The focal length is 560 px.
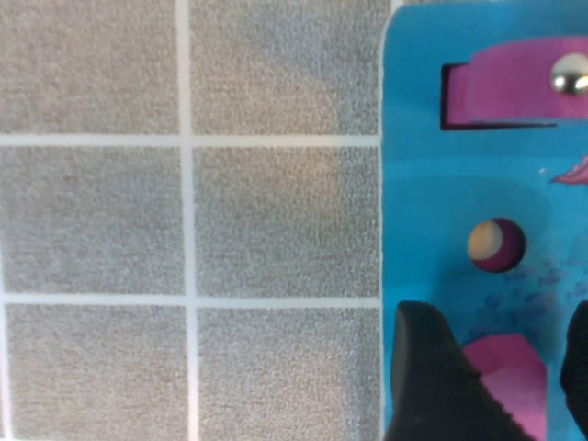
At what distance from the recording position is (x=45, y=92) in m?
0.131

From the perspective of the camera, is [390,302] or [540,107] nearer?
[540,107]

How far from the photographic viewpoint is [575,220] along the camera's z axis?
123 millimetres

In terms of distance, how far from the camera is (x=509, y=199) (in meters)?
0.123

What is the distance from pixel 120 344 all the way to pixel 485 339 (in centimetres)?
8.7

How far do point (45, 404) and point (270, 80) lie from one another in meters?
0.099

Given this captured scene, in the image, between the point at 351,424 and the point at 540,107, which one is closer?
the point at 540,107

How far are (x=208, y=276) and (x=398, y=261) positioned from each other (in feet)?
0.149

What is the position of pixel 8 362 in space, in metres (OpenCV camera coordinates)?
(-0.072, 0.034, 0.141)

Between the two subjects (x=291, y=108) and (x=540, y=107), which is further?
(x=291, y=108)

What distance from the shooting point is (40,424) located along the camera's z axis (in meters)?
0.144

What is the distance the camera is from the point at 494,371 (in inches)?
4.47

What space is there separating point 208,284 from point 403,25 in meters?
0.074

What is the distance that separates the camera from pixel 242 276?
0.441 feet

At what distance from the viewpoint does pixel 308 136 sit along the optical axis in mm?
129

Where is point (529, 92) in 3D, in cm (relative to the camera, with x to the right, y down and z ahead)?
(3.8, -2.2, 9.2)

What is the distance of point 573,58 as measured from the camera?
0.086 m
